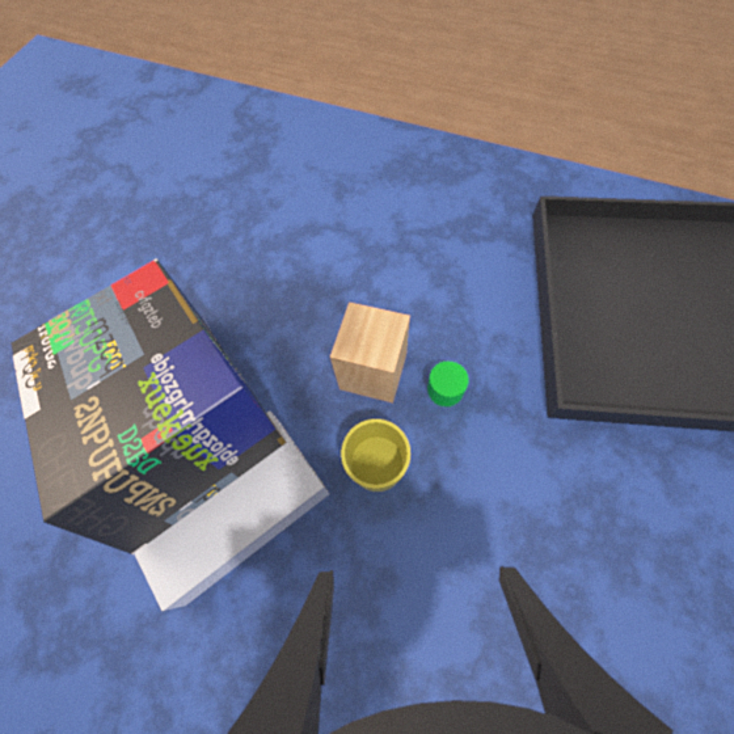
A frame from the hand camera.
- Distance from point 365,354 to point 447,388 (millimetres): 48 mm
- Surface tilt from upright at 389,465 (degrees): 90 deg
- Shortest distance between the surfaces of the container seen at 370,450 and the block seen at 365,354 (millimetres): 18 mm
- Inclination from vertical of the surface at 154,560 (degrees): 90 deg
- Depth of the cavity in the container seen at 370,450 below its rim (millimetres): 21 mm
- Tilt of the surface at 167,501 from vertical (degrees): 15 deg
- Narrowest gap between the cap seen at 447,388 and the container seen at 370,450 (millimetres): 30 mm
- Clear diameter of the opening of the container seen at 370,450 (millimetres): 28 mm
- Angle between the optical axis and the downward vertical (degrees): 24 deg
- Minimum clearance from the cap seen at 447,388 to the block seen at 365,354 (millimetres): 15 mm
